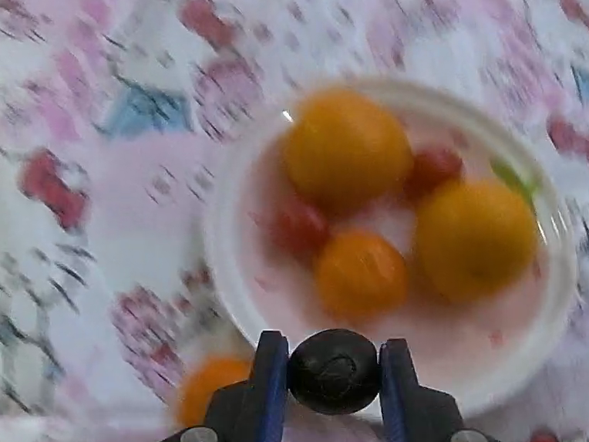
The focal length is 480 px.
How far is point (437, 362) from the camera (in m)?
0.225
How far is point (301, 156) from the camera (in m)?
0.232
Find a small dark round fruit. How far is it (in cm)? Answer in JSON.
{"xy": [334, 379], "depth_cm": 11.1}
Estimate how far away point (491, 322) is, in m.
0.237
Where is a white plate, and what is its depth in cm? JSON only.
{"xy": [490, 354], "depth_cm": 22.5}
